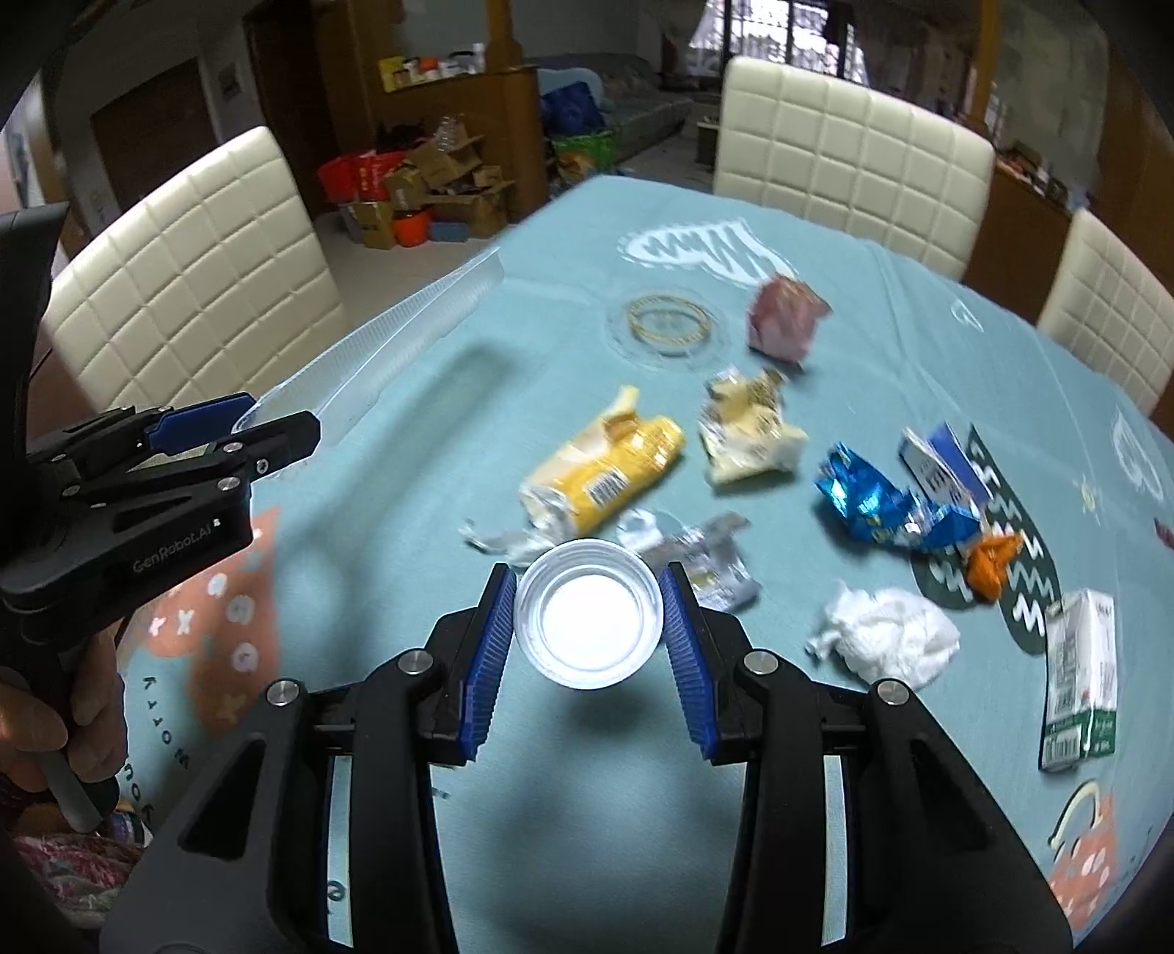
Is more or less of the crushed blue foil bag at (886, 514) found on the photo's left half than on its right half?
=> less
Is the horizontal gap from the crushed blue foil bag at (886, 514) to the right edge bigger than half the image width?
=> no
